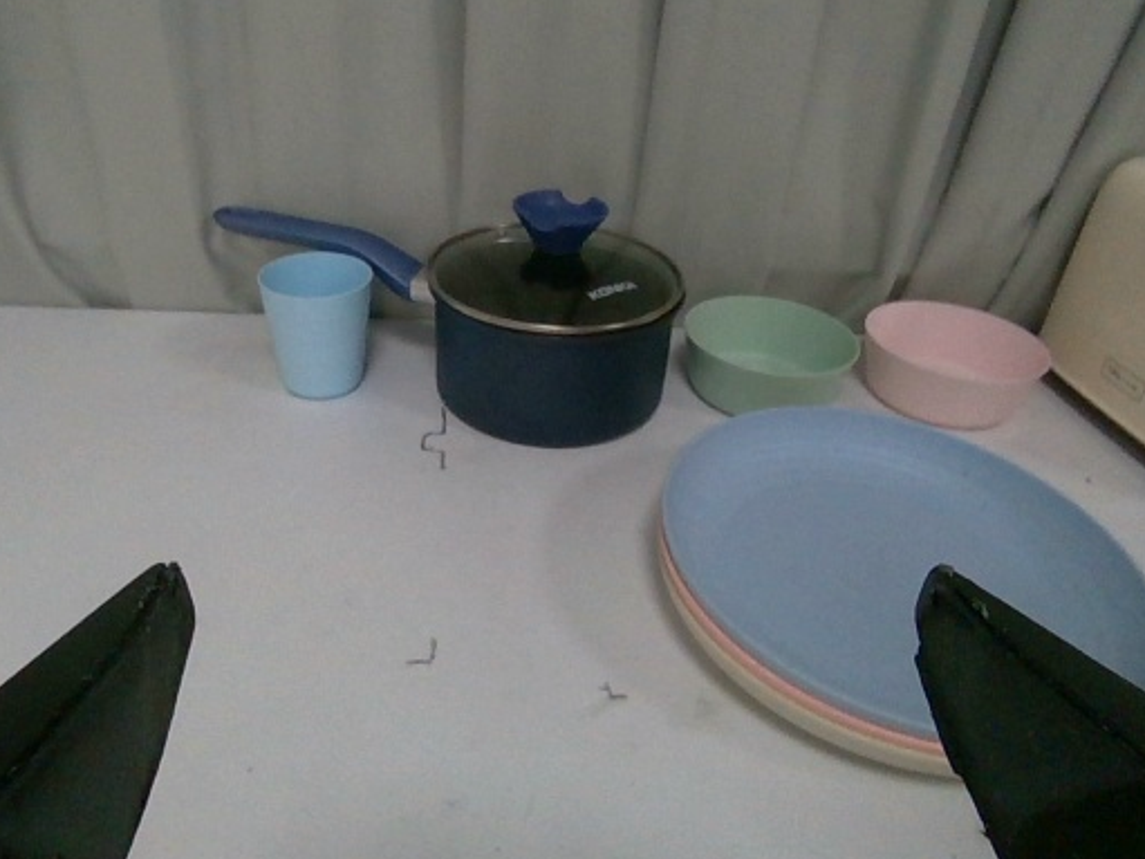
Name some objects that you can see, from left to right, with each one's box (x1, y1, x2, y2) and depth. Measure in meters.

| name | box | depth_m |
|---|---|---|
| dark blue saucepan | [215, 191, 683, 446] | 0.527 |
| light blue cup | [258, 251, 372, 399] | 0.578 |
| glass pot lid | [428, 195, 683, 334] | 0.579 |
| green bowl | [683, 296, 860, 415] | 0.680 |
| pink bowl | [863, 301, 1051, 428] | 0.673 |

